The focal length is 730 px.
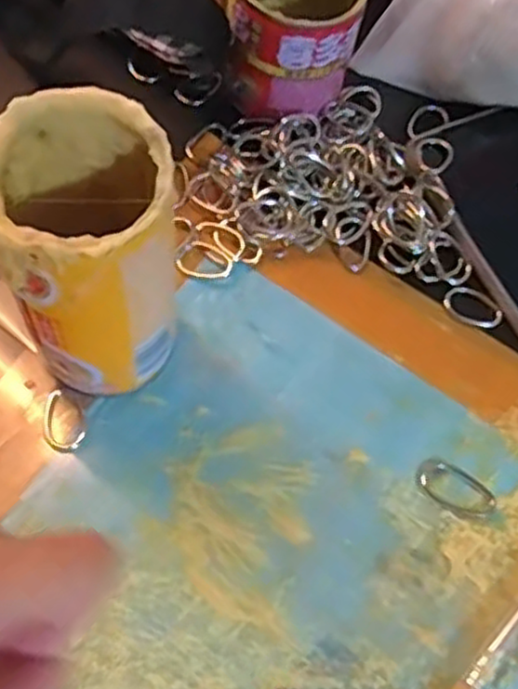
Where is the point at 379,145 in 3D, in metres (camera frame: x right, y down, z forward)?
(0.065, -0.107, 0.404)

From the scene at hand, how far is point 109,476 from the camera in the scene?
317 millimetres

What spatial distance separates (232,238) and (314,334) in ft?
0.210

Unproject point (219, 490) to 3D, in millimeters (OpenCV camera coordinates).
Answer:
(-18, 65, 320)

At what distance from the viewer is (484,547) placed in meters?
0.321

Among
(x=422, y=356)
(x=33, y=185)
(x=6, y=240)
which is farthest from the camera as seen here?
(x=422, y=356)

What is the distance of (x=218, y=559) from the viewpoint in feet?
1.005

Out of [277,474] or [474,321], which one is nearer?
[277,474]

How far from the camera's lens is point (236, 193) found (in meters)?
0.383

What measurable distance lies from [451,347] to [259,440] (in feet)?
0.356

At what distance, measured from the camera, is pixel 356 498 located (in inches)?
12.82

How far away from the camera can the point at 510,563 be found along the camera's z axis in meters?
0.320

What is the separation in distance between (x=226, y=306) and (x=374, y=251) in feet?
0.272

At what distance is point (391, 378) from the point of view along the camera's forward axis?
0.354m

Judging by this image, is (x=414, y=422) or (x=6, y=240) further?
(x=414, y=422)

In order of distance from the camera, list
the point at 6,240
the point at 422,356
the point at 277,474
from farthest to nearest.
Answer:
1. the point at 422,356
2. the point at 277,474
3. the point at 6,240

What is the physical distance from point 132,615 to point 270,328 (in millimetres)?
147

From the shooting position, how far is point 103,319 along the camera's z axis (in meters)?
0.272

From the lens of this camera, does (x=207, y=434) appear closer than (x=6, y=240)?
No

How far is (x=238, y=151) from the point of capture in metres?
0.399

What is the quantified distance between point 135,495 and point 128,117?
0.512 ft

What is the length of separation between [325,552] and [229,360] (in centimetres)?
9.9

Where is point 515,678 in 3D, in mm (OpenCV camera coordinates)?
(106, 138, 300)
